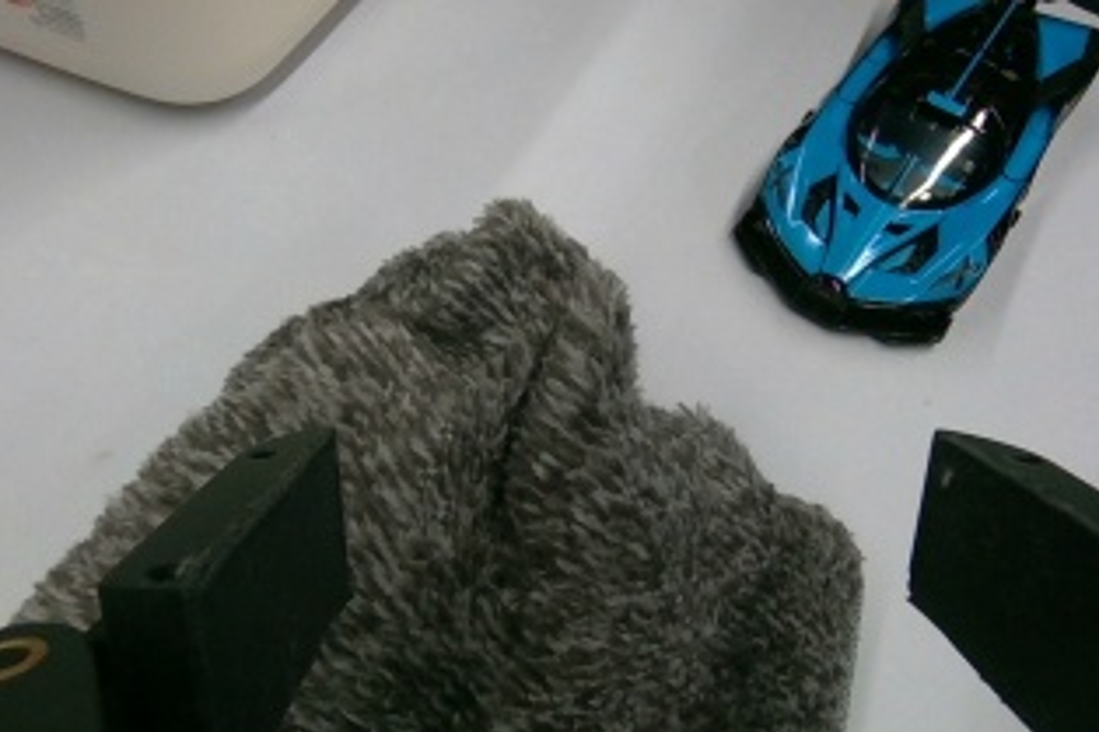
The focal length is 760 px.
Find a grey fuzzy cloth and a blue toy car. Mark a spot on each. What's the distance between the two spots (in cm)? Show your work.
Grey fuzzy cloth: pixel (582, 677), depth ≈ 11.1 cm
Blue toy car: pixel (880, 218), depth ≈ 21.1 cm
Difference in the image plane ≈ 12.7 cm
Depth difference = 21.1 - 11.1 = 10.0 cm
Straight-line distance = √(difference in the image plane² + depth difference²) = √(12.7² + 10.0²) = 16.2 cm
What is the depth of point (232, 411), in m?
0.134
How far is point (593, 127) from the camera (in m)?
0.252
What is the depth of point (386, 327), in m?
0.143
